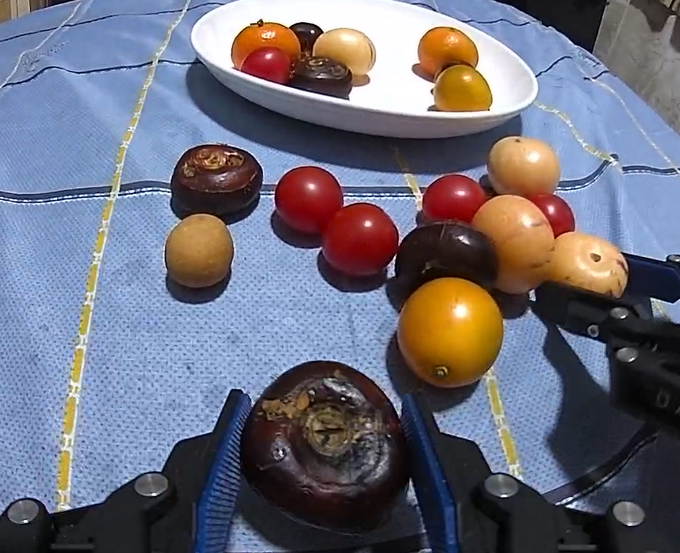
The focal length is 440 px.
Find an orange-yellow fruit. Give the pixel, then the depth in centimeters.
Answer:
(449,331), 13.7 centimeters

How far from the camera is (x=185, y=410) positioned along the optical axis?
0.14 metres

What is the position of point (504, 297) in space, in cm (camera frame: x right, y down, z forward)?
(7.6, 0.9, 19.3)

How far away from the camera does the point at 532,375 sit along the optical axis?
0.551 ft

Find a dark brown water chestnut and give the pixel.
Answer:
(326,444)

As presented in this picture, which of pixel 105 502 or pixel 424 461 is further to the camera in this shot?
pixel 424 461

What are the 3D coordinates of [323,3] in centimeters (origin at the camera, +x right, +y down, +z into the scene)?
(-1.3, -26.3, 36.5)

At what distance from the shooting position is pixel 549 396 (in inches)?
6.37

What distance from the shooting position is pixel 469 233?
0.519 ft

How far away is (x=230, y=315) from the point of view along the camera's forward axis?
16.7 centimetres

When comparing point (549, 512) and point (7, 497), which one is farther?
point (7, 497)

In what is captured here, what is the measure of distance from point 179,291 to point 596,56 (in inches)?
76.23

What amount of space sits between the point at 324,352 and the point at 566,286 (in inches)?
4.20

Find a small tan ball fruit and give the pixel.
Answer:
[198, 251]

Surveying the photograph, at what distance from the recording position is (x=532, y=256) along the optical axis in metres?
0.17

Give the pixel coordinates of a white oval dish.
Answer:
(503, 106)

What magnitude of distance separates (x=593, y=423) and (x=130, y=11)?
56.7 cm

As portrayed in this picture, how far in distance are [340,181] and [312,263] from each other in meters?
0.06

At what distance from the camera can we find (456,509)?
0.07 m

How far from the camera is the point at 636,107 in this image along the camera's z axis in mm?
374

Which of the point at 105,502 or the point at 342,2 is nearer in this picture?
the point at 105,502
